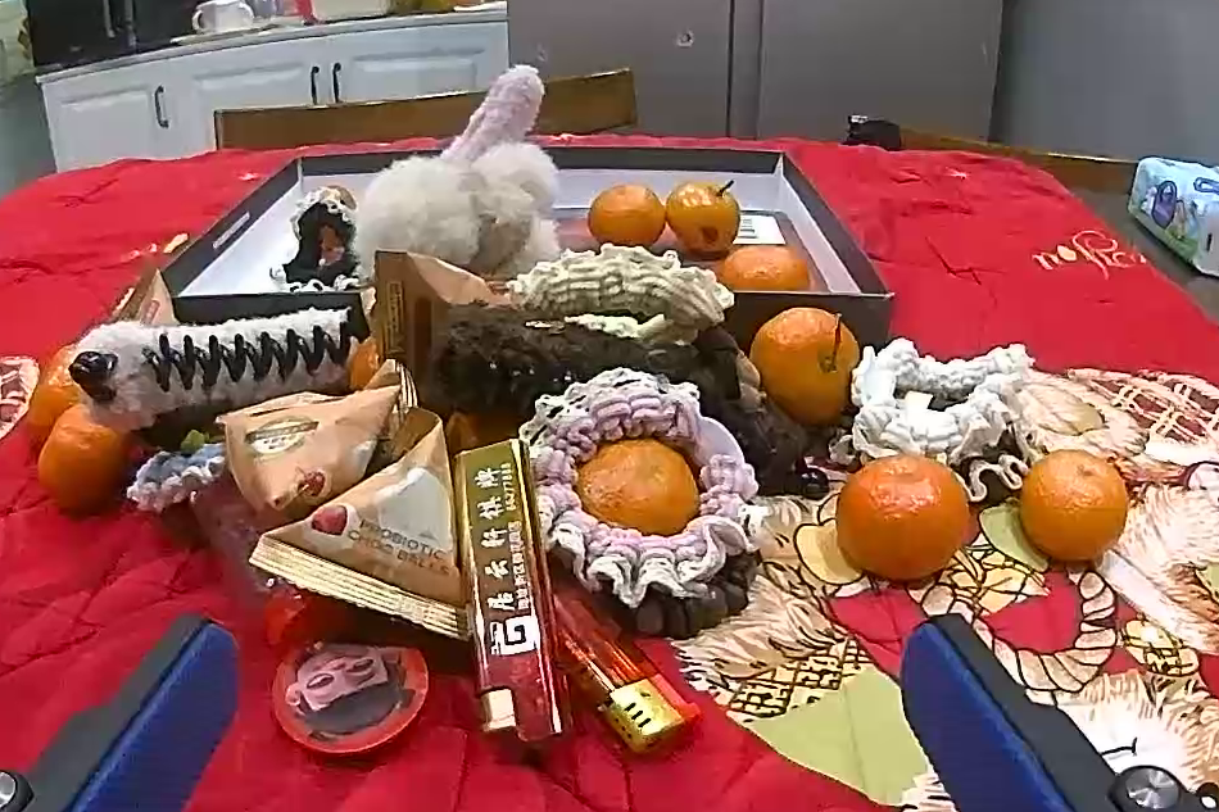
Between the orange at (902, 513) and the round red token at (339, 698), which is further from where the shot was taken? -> the orange
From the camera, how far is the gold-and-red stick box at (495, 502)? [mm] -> around 192mm
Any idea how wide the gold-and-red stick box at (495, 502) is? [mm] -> around 19mm
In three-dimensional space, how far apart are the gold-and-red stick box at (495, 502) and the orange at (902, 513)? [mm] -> around 111mm
